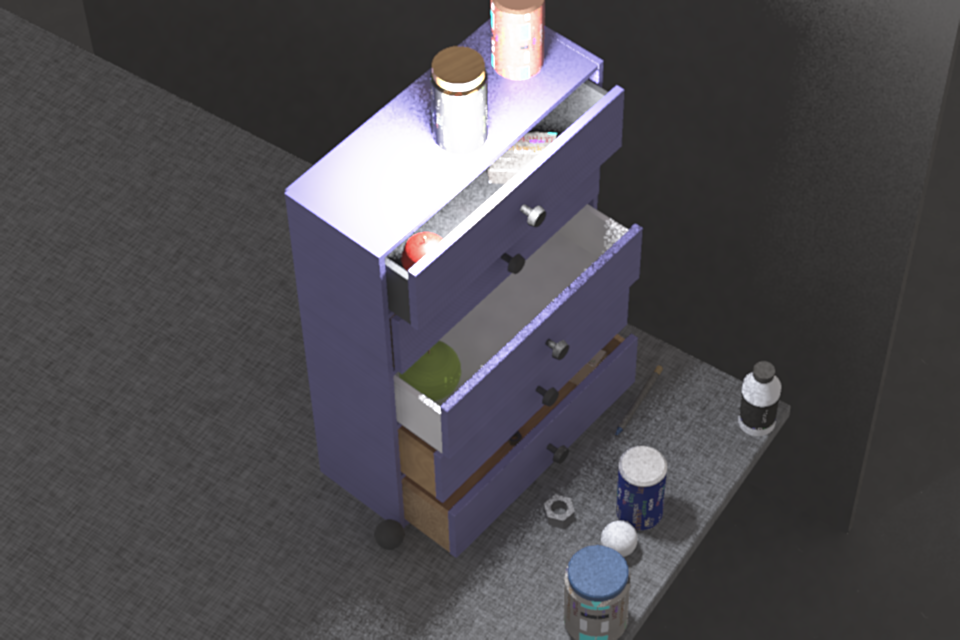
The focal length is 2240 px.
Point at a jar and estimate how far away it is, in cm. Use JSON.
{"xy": [459, 100], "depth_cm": 266.4}
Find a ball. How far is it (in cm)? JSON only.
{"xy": [389, 534], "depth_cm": 308.5}
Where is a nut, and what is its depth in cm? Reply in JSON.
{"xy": [562, 504], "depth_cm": 314.5}
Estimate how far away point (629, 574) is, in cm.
295.8
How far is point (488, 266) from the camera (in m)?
2.79
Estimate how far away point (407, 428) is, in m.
3.08
